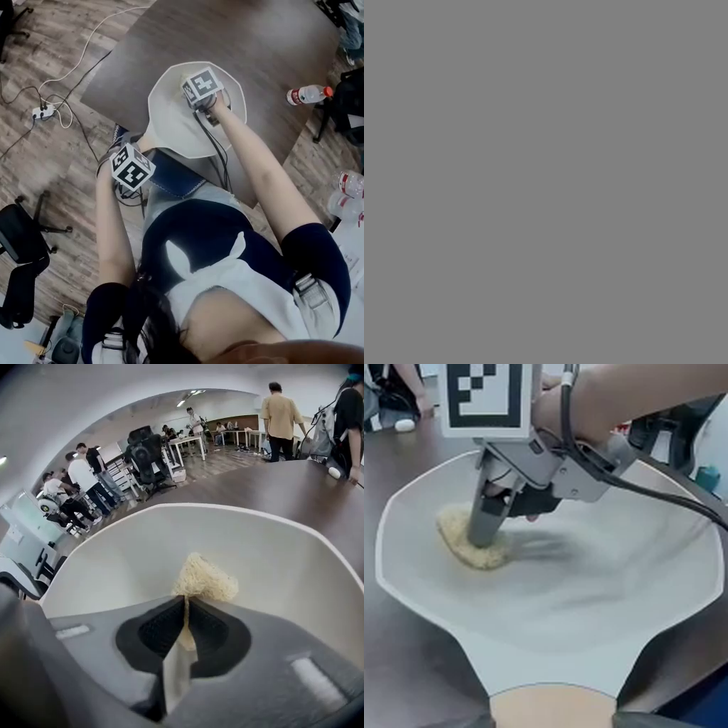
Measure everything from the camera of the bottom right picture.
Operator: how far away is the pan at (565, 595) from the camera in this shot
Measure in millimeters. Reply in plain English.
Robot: Measured from the camera, the pan at (565, 595) is 253 mm away.
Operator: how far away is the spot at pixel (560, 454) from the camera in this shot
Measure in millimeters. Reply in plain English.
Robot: Measured from the camera, the spot at pixel (560, 454) is 190 mm away.
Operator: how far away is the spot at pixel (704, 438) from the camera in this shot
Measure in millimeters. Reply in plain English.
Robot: Measured from the camera, the spot at pixel (704, 438) is 2465 mm away.
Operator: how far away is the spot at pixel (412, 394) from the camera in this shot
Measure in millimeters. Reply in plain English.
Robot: Measured from the camera, the spot at pixel (412, 394) is 993 mm away.
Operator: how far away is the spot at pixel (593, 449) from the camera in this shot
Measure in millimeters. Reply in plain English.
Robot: Measured from the camera, the spot at pixel (593, 449) is 208 mm away.
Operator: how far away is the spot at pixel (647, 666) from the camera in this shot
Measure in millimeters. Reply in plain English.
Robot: Measured from the camera, the spot at pixel (647, 666) is 208 mm away.
